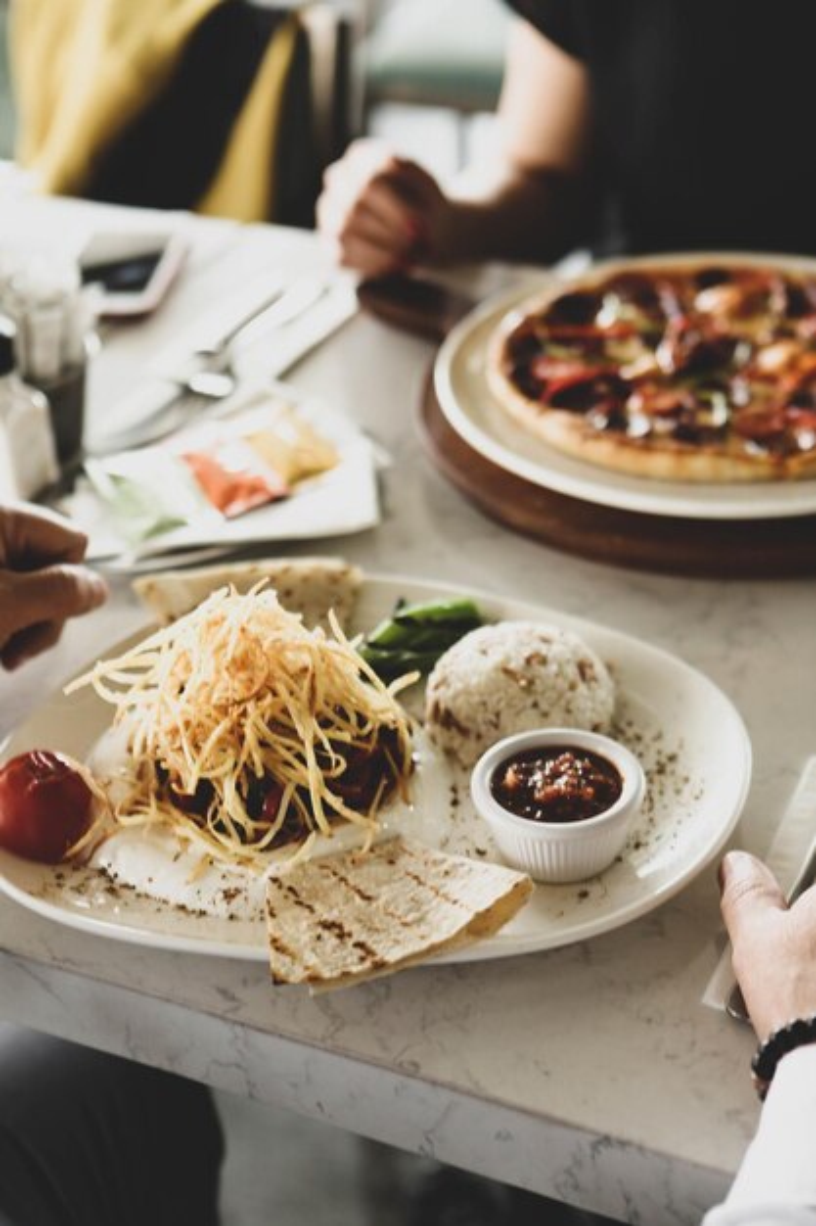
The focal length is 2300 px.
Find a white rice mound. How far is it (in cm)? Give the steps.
Location: (515, 688)
Edges: (425, 706), (607, 670)
Size in pixels = √((607 − 425)² + (706 − 670)²) = 186 px
Actual size ≈ 8.1 cm
Depth = focal length × actual size / size in pixels = 2300 × 8.1 / 186 = 100.2 cm
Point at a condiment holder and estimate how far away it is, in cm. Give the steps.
Location: (560, 835)
Edges: (474, 803), (634, 815)
Size in pixels = √((634 − 474)² + (815 − 803)²) = 160 px
Actual size ≈ 6.5 cm
Depth = focal length × actual size / size in pixels = 2300 × 6.5 / 160 = 93.4 cm
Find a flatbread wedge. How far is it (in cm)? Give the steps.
Location: (382, 911)
Edges: (269, 935), (531, 882)
Size in pixels = √((531 − 269)² + (935 − 882)²) = 267 px
Actual size ≈ 10.6 cm
Depth = focal length × actual size / size in pixels = 2300 × 10.6 / 267 = 91.3 cm
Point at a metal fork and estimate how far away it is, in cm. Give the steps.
Location: (214, 371)
Edges: (96, 453), (314, 281)
Size in pixels = √((314 − 96)² + (453 − 281)²) = 278 px
Actual size ≈ 16.3 cm
Depth = focal length × actual size / size in pixels = 2300 × 16.3 / 278 = 134.9 cm
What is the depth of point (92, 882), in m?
0.948
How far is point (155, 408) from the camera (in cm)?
133.2
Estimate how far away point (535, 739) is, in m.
0.969
